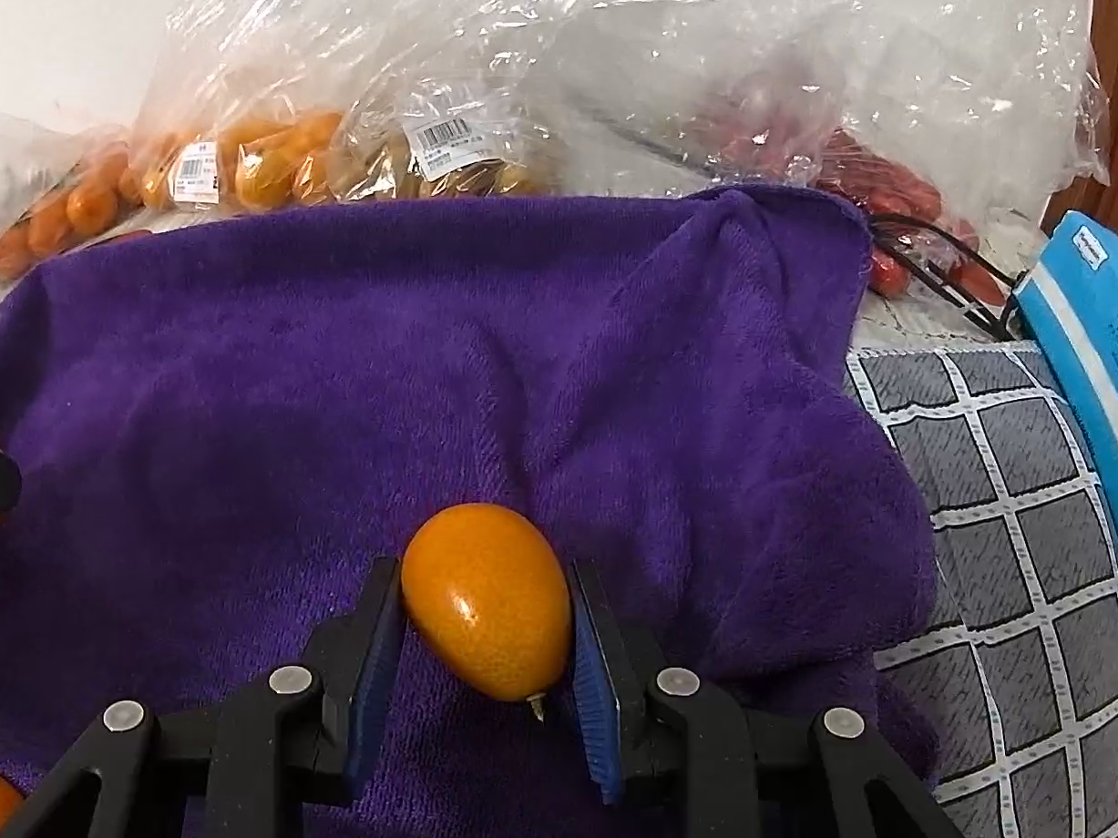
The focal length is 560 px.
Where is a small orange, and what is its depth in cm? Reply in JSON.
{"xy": [486, 595], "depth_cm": 9.7}
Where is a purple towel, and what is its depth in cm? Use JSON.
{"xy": [238, 410], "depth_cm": 17.6}
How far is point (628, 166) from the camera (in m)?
0.219
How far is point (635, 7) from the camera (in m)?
0.159
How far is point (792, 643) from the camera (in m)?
0.090
